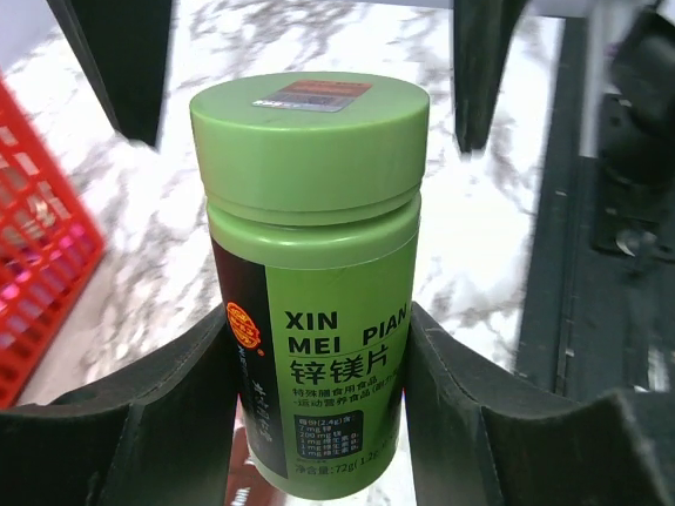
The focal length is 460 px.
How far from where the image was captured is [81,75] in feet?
2.014

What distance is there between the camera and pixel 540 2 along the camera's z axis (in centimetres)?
61.0

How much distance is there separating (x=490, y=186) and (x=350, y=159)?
386 millimetres

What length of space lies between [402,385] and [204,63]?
0.582m

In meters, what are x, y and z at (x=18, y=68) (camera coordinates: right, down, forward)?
(-0.445, -0.257, 0.641)

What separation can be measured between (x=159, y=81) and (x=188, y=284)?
11.79 inches

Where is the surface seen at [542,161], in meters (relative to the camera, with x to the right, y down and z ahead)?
(0.202, -0.090, 0.447)

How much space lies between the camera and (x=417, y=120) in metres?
0.084

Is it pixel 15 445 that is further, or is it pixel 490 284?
pixel 490 284

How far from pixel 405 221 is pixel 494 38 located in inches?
1.50

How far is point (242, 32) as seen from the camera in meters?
0.627

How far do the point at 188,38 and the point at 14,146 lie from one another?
1.280 feet

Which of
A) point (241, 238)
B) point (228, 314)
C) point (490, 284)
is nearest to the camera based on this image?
point (241, 238)

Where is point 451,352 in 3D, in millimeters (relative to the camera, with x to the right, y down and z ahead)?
(24, 21, 98)

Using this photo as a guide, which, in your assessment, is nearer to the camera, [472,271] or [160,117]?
[160,117]

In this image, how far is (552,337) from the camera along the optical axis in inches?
13.78

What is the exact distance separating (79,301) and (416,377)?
1.292 ft

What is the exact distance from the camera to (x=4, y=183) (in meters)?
0.312

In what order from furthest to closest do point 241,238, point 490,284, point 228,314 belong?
point 490,284, point 228,314, point 241,238

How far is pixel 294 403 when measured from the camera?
11.0cm

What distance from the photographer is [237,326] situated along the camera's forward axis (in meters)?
0.108

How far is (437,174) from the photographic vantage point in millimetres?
449

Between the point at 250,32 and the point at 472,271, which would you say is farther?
the point at 250,32
